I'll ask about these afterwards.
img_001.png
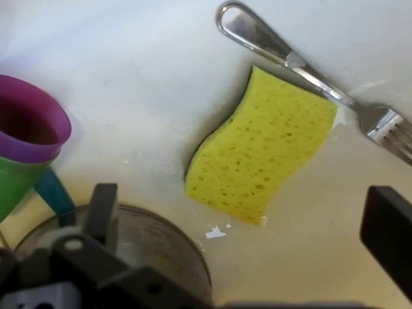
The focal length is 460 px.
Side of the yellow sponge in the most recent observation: right.
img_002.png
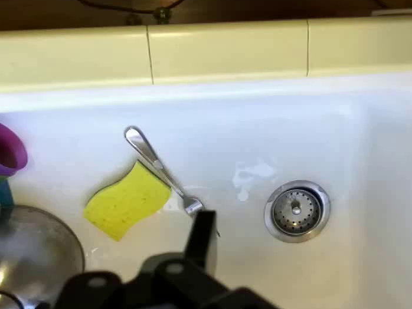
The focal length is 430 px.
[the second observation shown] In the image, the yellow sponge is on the left.
